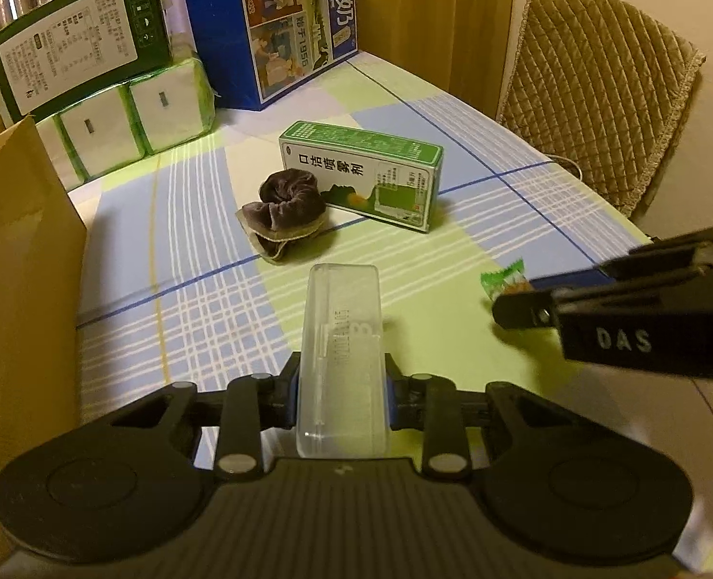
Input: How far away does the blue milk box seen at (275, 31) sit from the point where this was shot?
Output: 34.9 cm
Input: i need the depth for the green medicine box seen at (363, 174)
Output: 23.5 cm
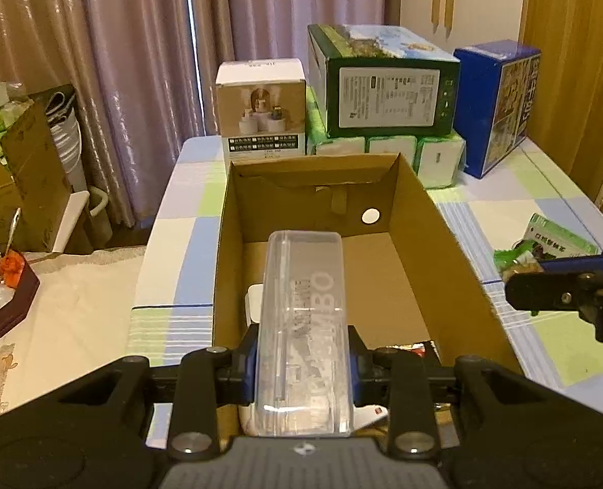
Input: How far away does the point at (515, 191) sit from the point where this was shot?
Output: 61.8 cm
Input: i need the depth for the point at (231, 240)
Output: 40.6 cm
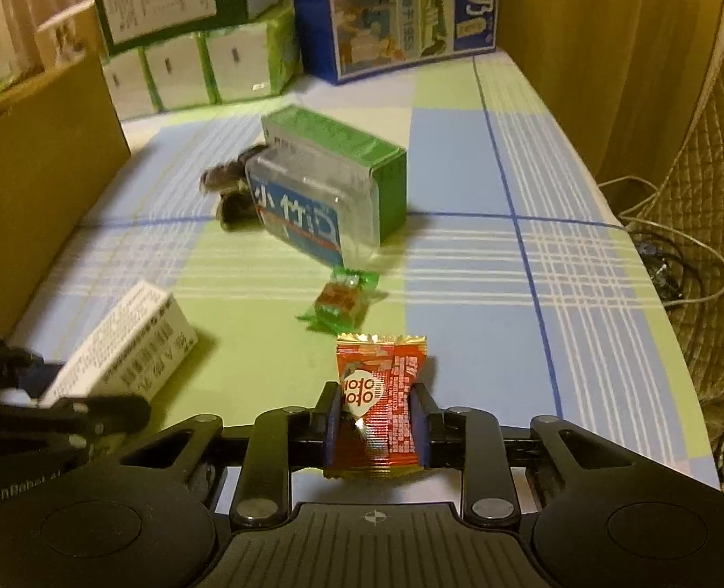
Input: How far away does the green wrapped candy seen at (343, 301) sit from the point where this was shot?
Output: 20.9 cm
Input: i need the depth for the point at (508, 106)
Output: 38.2 cm
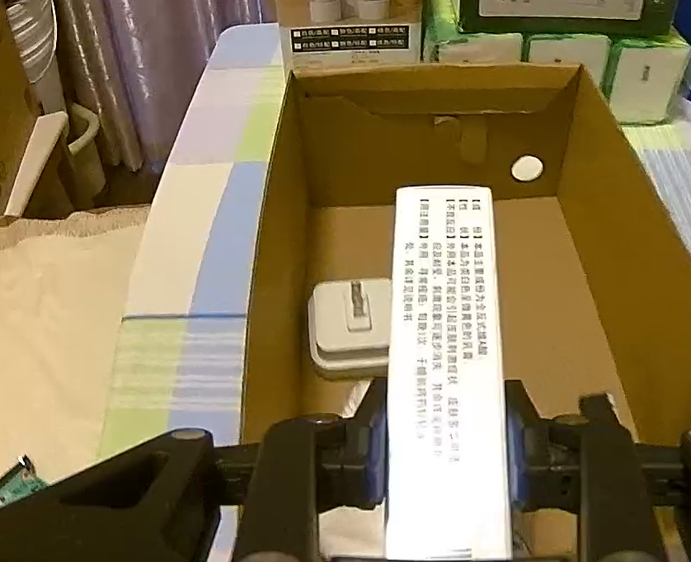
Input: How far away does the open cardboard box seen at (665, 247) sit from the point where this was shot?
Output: 29.6 cm
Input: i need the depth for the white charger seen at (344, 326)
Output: 38.7 cm
